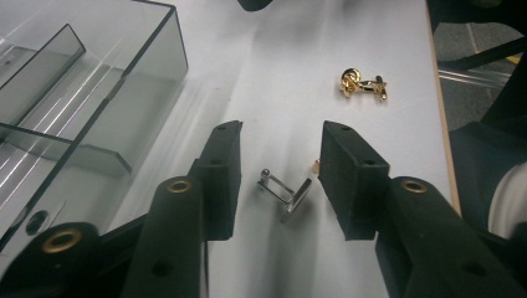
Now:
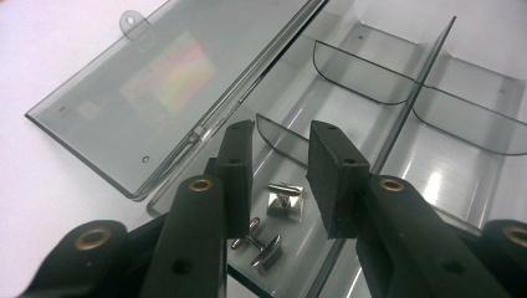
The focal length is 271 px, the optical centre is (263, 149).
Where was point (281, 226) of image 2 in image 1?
moved
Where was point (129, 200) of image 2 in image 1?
out of view
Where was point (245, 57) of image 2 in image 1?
out of view
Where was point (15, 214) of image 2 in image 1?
out of view
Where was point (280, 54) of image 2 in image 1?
moved
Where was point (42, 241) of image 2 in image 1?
out of view
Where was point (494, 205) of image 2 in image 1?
hidden
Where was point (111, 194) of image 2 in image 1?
out of view
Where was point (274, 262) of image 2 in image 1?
moved
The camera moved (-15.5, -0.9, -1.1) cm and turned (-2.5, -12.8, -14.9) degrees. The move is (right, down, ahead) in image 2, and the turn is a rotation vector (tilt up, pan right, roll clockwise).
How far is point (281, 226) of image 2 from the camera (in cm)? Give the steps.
Same point in image 1: it moved, so can't triangulate
Depth by eye ~ 12.5 cm
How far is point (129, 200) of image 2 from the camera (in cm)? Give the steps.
Same point in image 1: out of view, so can't triangulate
Depth by eye ~ 13.7 cm
